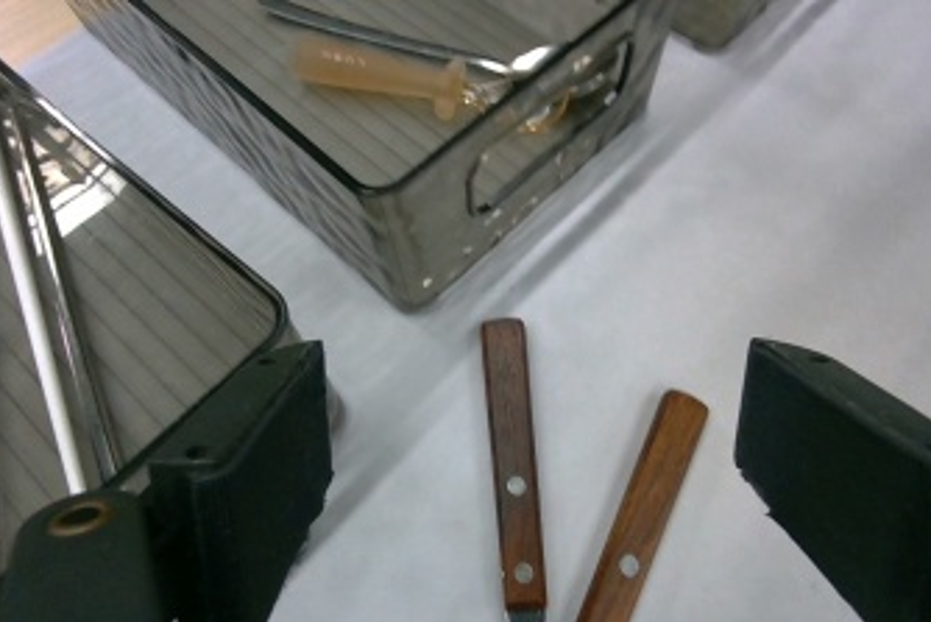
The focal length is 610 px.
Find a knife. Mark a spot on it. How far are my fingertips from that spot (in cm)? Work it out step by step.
Where the fingertips would meet: at (538, 375), depth: about 11.4 cm
Knife: at (673, 433), depth: about 20.1 cm
Forward = object depth - fingertip depth = 20.1 - 11.4 = 8.7 cm
Right of the fingertips: about 5.2 cm
Down from the fingertips: about 2.5 cm
Distance = sqrt(forward^2 + right^2 + down^2) = sqrt(8.7^2 + 5.2^2 + 2.5^2) = 10.4 cm
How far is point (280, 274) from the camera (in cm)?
24.3
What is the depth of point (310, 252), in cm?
24.8
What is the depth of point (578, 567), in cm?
19.5
